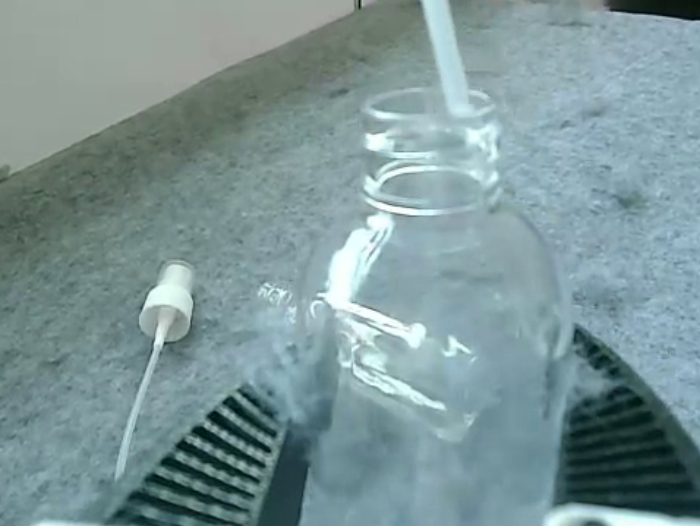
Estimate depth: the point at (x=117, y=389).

about 11.6 inches

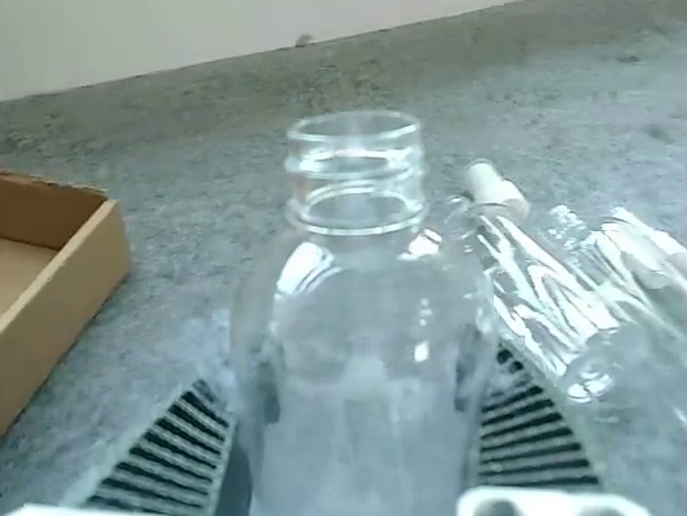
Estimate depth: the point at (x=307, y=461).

about 4.1 inches

